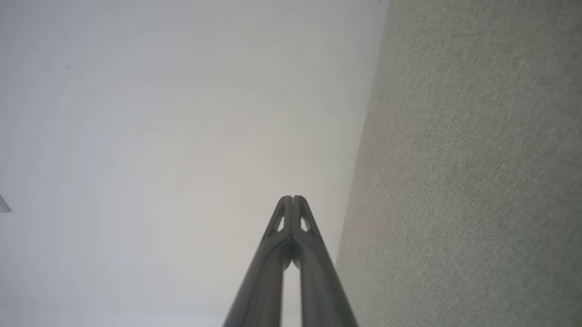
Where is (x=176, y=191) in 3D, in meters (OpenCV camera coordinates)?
(-0.293, 0.074, 0.577)

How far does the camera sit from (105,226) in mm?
596

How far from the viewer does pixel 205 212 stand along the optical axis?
2.006ft

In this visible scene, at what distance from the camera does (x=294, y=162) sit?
22.52 inches

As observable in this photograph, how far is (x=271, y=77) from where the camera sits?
490 millimetres

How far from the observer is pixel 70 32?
403 millimetres

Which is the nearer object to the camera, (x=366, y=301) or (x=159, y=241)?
(x=366, y=301)

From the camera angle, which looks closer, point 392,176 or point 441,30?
point 441,30

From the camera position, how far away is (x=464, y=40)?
15.7 centimetres

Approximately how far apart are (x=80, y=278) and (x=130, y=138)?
51.8cm

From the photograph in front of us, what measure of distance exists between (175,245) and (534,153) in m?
0.75

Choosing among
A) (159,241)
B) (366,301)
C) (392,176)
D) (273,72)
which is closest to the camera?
(392,176)

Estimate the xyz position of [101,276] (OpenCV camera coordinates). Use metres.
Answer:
(-0.580, 0.348, 0.663)

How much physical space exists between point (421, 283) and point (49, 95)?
0.73 metres

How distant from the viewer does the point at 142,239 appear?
2.053 ft

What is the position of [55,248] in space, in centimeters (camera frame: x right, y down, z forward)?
(-66.9, 24.3, 60.6)

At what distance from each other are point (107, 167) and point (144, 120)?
0.16 meters

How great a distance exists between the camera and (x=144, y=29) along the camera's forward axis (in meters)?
0.42

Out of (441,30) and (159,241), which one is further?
(159,241)

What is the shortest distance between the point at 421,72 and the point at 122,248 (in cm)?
81.0

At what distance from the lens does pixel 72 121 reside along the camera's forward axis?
476 mm

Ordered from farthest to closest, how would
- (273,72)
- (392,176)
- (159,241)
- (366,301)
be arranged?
(159,241)
(273,72)
(366,301)
(392,176)

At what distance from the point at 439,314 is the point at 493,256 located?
0.09 metres
